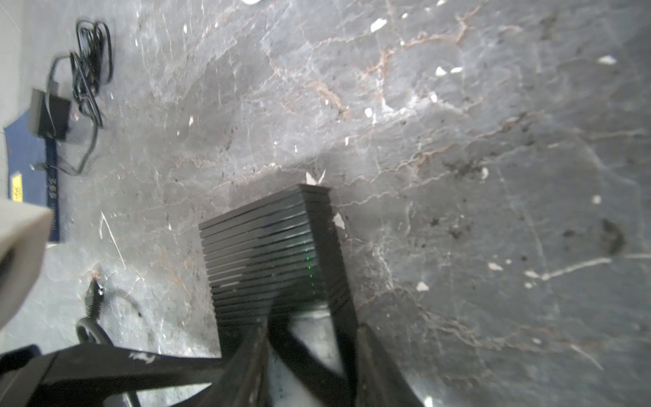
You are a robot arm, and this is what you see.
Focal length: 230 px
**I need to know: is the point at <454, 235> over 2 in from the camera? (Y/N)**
Y

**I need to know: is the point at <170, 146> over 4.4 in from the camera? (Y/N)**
Y

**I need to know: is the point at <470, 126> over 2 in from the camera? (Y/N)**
Y

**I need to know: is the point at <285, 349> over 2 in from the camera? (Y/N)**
Y

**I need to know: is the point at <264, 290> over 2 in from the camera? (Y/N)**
Y

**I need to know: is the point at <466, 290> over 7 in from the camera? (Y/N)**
N

